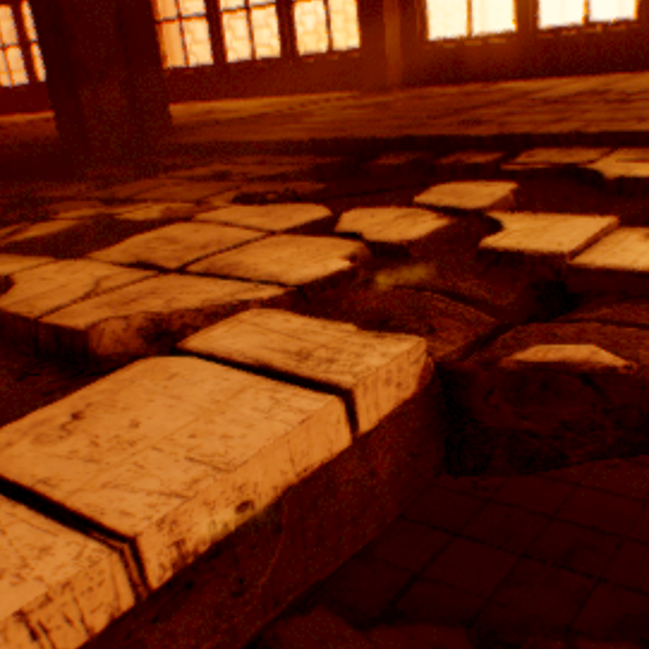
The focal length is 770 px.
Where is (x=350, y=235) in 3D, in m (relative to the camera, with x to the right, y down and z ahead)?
(0.10, -0.32, 2.90)

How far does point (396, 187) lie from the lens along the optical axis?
4.04 metres

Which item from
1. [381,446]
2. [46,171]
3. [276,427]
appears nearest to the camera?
[276,427]

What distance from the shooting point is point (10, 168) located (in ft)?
20.5

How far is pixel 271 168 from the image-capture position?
4916 millimetres

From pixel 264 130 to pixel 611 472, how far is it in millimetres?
4169

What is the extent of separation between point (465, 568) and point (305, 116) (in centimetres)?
453

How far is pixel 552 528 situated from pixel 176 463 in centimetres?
517

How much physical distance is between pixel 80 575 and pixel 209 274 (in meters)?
1.55

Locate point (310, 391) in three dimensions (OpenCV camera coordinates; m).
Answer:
(-0.03, 0.14, 1.54)

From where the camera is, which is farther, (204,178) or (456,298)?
(204,178)

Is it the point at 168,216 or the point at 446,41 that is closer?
the point at 168,216

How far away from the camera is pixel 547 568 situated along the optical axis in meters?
5.39

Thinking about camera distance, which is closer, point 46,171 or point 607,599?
point 607,599

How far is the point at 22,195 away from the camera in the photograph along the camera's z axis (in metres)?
5.19

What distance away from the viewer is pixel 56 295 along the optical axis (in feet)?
7.68

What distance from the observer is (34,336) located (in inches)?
86.2

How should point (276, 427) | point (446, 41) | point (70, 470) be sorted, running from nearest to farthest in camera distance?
1. point (70, 470)
2. point (276, 427)
3. point (446, 41)

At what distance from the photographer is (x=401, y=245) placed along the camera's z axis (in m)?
2.71

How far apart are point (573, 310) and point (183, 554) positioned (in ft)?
4.84

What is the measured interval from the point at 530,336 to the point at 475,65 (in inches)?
332

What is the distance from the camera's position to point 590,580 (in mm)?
5220

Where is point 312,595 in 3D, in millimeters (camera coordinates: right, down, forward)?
(-85, 1967, 5389)
